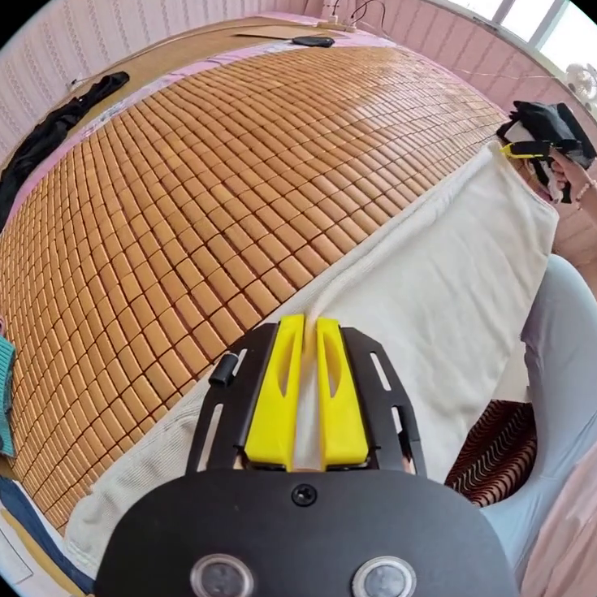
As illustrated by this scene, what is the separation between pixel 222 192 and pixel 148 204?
11.8 cm

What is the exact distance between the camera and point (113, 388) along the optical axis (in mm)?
205

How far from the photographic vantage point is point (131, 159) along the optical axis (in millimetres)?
323

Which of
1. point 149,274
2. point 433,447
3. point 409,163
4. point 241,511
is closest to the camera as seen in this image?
point 241,511

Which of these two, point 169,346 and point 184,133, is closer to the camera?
point 169,346

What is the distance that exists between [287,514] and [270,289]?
21.5 centimetres

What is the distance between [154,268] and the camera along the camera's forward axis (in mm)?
251

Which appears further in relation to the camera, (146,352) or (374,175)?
(374,175)

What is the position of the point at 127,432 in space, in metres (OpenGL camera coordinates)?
(-0.200, -0.147, -0.190)

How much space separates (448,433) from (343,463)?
227 millimetres

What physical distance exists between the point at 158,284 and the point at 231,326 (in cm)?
10.9

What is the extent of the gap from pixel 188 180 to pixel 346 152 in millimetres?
242

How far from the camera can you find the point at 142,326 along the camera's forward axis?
0.228 meters

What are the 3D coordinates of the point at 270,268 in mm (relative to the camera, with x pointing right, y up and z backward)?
(-31, 33, -249)

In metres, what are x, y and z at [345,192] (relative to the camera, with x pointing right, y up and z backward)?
(0.061, 0.143, -0.285)

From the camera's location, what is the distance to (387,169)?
305 millimetres

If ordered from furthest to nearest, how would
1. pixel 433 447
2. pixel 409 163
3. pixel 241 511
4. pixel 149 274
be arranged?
pixel 409 163, pixel 149 274, pixel 433 447, pixel 241 511

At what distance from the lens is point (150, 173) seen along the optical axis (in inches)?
11.92

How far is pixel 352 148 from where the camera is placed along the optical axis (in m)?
0.315

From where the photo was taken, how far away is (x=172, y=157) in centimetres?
31.3

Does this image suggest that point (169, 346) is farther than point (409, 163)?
No

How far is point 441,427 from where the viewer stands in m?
0.191

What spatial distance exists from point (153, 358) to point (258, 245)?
173mm
